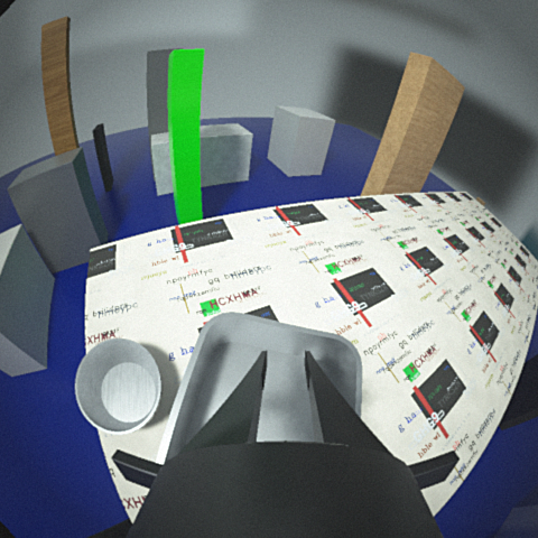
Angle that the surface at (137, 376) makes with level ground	0°
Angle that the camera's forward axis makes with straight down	43°
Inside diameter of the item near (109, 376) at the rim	11.0cm
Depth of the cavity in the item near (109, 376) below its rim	3.6cm
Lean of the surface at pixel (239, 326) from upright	0°
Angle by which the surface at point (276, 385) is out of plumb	90°
